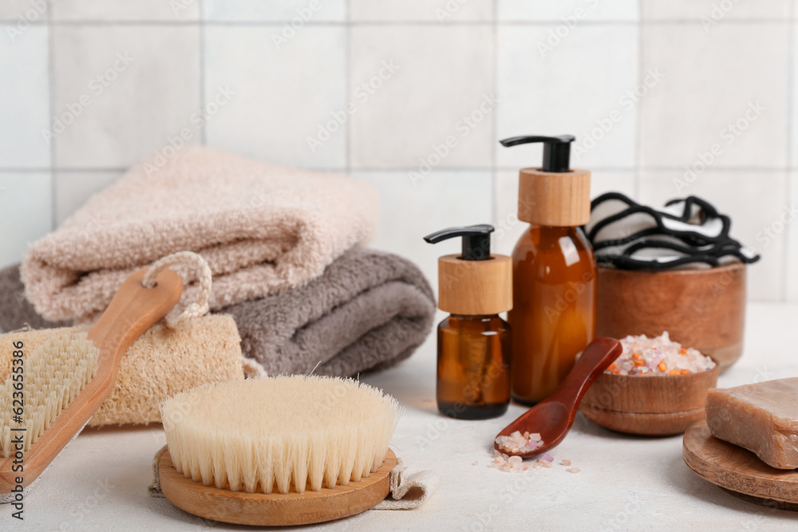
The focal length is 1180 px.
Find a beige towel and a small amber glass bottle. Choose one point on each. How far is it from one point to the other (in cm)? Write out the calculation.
Beige towel: at (201, 220), depth: about 80.8 cm
Small amber glass bottle: at (551, 271), depth: about 79.8 cm
Offset in the image plane: about 24.0 cm
Depth offset = 80.8 - 79.8 = 1.0 cm
Distance = sqrt(offset in the image plane^2 + depth offset^2) = sqrt(24.0^2 + 1.0^2) = 24.0 cm
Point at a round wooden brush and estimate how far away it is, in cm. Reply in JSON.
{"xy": [278, 450], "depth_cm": 62.0}
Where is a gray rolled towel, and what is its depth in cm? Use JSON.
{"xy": [341, 317], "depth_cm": 82.7}
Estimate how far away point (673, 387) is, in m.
0.737
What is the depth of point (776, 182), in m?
1.066
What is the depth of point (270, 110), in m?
1.043
